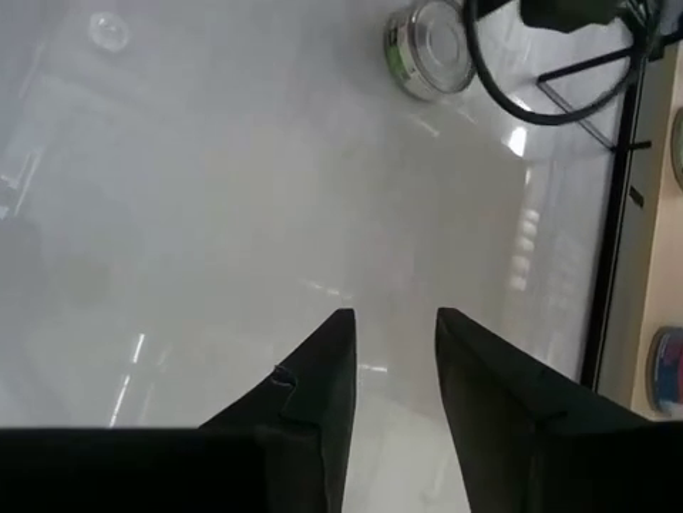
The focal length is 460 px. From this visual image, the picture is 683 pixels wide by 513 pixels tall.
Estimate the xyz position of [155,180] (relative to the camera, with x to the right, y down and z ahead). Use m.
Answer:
(-0.119, -0.049, 0.301)

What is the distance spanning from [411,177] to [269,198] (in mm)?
146

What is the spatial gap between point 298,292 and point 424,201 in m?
0.157

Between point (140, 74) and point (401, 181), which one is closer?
point (140, 74)

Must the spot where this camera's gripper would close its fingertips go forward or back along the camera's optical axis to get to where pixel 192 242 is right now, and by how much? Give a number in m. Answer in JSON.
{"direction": "forward", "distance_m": 0.206}

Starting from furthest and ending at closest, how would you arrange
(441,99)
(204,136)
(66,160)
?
(441,99) → (204,136) → (66,160)

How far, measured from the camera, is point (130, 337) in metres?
0.294

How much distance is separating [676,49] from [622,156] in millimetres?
253

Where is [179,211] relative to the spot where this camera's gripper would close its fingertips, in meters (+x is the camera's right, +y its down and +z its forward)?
(-0.121, -0.048, 0.201)

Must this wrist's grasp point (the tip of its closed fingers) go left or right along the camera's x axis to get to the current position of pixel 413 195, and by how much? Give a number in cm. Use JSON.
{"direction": "right", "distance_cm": 5.2}

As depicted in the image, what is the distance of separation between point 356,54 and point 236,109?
0.406ft

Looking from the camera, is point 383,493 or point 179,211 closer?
point 179,211

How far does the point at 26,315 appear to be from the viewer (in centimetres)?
26.3

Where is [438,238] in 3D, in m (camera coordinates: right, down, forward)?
(0.095, -0.017, 0.447)

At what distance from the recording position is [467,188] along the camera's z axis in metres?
0.471

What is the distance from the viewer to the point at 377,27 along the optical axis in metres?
0.403

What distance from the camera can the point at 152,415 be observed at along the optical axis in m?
0.302

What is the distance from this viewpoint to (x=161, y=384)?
304 millimetres

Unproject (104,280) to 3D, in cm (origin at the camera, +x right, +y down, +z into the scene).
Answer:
(-14.3, 1.4, 28.5)

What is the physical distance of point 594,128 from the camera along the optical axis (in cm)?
61.3

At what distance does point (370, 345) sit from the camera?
0.401m

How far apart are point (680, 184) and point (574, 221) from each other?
18.1 cm

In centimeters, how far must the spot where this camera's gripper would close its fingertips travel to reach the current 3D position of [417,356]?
33.9

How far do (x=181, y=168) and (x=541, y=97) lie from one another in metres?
0.438

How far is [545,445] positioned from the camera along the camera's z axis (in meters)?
0.057

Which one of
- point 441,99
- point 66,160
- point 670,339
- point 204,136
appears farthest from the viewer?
point 441,99

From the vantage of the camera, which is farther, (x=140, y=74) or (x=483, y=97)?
(x=483, y=97)
